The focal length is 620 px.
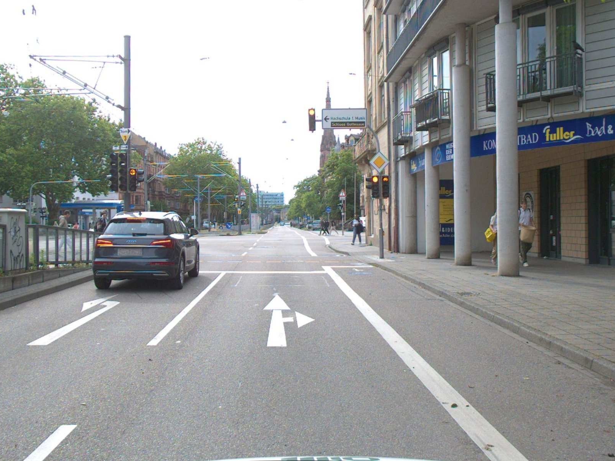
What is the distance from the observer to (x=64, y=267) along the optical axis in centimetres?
1487

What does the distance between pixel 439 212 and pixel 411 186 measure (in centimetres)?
383

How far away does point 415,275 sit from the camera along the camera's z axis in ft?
51.6

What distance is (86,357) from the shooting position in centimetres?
684

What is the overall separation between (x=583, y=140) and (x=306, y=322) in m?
10.6

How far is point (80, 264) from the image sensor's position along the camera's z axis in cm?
1614

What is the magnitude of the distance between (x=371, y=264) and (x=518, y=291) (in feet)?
27.3

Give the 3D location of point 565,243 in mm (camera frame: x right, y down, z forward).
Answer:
(8264, 390, 20019)

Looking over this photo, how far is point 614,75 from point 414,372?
12254mm

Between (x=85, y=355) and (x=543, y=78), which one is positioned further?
(x=543, y=78)

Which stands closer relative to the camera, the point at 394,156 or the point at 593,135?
the point at 593,135

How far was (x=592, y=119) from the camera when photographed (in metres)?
16.0

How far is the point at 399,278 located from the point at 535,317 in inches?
268

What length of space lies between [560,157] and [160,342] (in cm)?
1642

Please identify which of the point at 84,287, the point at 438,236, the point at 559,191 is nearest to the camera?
the point at 84,287

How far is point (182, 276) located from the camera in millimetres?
13633

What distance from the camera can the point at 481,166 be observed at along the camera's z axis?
26400mm

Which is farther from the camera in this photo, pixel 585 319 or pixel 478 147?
pixel 478 147

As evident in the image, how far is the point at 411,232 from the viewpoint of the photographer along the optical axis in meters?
26.2

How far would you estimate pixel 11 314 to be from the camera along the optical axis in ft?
32.6

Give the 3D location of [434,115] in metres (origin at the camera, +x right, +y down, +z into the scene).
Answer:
(4.09, -3.56, 20.07)

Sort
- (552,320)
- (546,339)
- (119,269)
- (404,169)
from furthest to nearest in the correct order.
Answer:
1. (404,169)
2. (119,269)
3. (552,320)
4. (546,339)

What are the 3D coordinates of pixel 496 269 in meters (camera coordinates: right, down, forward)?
(4.97, 0.99, 16.42)
